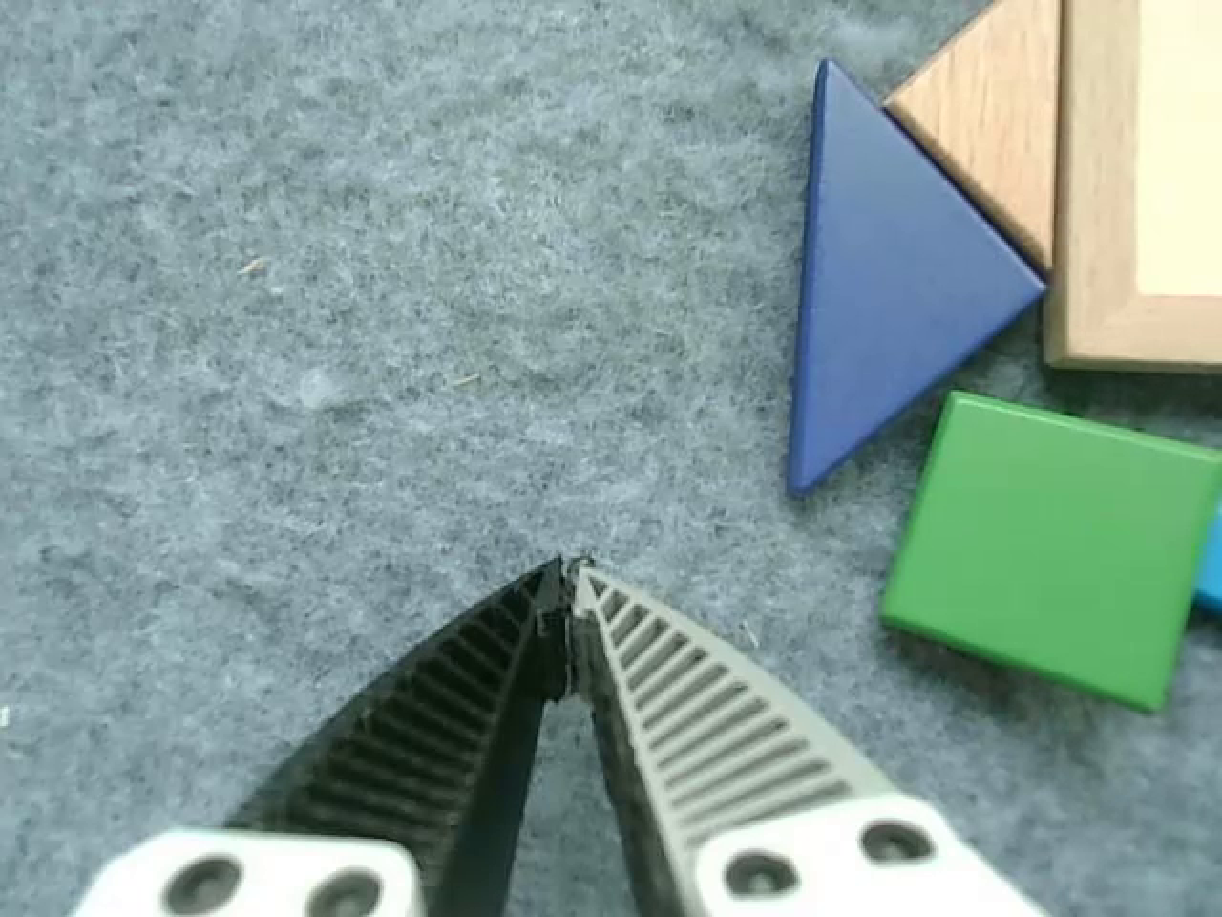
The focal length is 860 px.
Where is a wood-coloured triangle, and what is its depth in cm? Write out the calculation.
Pixel: (991, 115)
Edges: (907, 129), (1053, 133)
Size in the image = √((1053 - 907)² + (133 - 129)²) = 146 px
True size ≈ 2.0 cm
Distance = focal length × true size / size in the image = 860 × 2.0 / 146 = 11.8 cm
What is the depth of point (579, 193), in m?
0.138
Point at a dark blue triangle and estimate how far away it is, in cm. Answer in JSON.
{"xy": [877, 304], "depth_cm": 12.4}
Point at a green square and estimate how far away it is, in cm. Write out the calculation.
Pixel: (1051, 545)
Edges: (1027, 668), (1105, 424)
Size in the image = √((1105 - 1027)² + (668 - 424)²) = 256 px
True size ≈ 3.4 cm
Distance = focal length × true size / size in the image = 860 × 3.4 / 256 = 11.4 cm
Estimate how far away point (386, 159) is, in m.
0.141
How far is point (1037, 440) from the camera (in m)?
0.118
